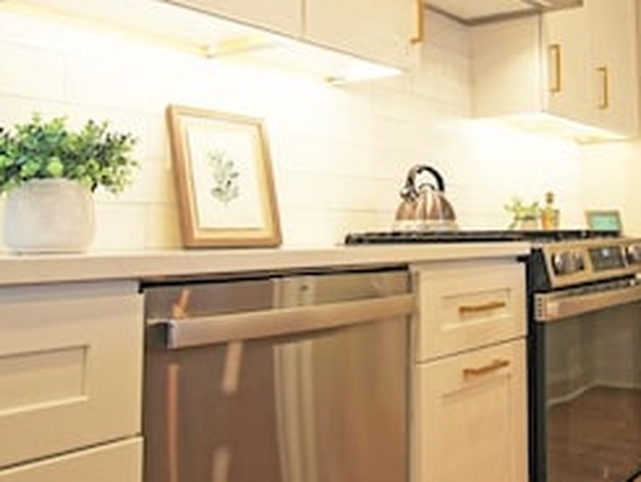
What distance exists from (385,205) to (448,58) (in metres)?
0.74

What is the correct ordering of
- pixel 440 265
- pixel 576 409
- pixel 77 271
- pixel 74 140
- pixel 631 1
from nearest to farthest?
pixel 77 271
pixel 74 140
pixel 440 265
pixel 576 409
pixel 631 1

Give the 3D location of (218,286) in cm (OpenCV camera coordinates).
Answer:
(-15, 7, 123)

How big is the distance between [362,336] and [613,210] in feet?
8.46

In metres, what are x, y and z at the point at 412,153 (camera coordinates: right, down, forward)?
(0.34, -0.32, 2.69)

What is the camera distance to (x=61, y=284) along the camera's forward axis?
3.49ft

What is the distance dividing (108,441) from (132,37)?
1060 millimetres

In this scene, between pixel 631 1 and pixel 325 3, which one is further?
pixel 631 1

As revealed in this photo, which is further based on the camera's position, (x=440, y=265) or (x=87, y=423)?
(x=440, y=265)

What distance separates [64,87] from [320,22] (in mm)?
594

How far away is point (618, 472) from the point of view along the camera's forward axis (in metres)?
2.22

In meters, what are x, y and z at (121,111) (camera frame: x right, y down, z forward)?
(-0.44, -0.30, 1.83)

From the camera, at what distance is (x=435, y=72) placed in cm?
284

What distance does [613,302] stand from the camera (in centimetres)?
217

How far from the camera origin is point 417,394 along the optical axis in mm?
1586

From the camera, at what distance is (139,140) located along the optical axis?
6.08ft

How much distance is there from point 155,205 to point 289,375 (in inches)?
28.3

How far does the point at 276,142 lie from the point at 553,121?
4.65ft

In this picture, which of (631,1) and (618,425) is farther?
(631,1)

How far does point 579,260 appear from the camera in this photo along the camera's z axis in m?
2.04

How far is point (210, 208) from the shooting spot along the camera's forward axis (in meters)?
1.93

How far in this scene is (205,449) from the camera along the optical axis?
1.22 m

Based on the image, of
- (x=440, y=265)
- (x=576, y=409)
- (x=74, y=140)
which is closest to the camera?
(x=74, y=140)
